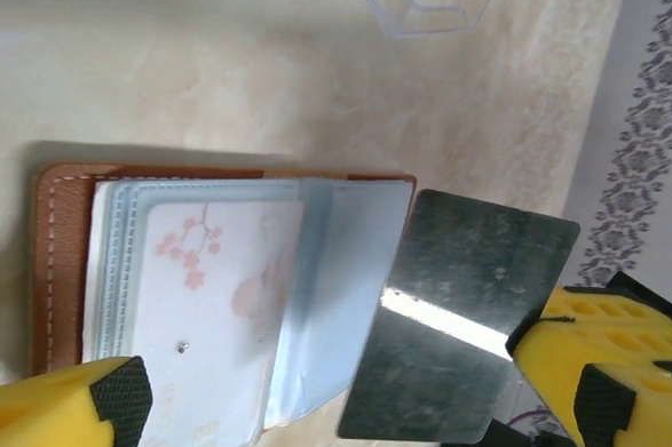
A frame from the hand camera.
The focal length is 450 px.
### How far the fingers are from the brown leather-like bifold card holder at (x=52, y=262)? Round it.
7 cm

